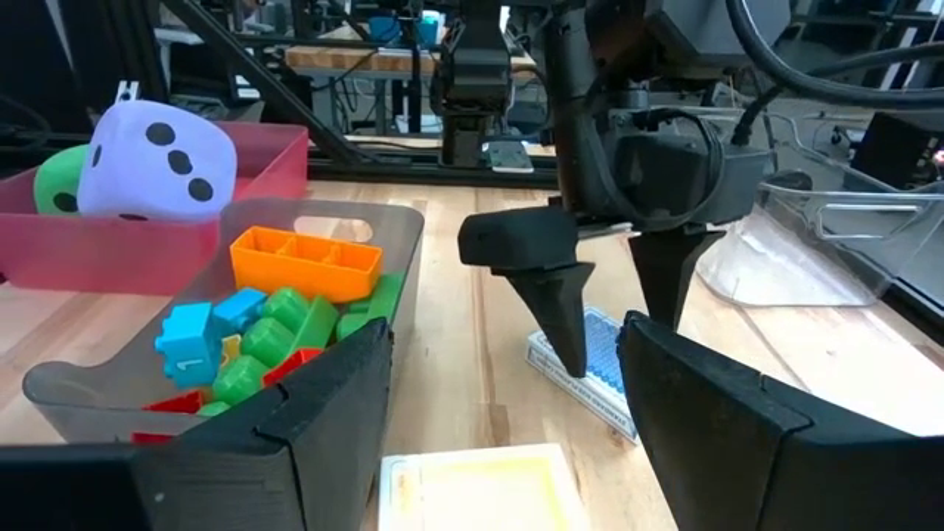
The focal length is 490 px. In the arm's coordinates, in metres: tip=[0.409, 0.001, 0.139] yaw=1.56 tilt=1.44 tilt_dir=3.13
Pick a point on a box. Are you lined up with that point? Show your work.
Box: pixel (64, 391)
Going straight down, the gripper lands: below the picture
Gap right in the picture ~ -0.176 m
Gap up in the picture ~ 0.059 m
Picture right, in the arm's axes = (cos(yaw), sin(yaw)) = (cos(1.56), sin(1.56)) = (0.011, 1.000)
Picture up, in the arm's axes = (-sin(yaw), cos(yaw)) = (-1.000, 0.011)
Move = gap right * picture right + gap up * picture up = -0.176 * (0.011, 1.000) + 0.059 * (-1.000, 0.011) = (-0.061, -0.175) m
Goal = tip + move = (0.409, 0.001) + (-0.061, -0.175) = (0.348, -0.174) m
Distance to move = sqrt((-0.061)**2 + (-0.175)**2) = 0.185 m
Lined up (within 0.02 m)? 0.185 >= 0.02, so no
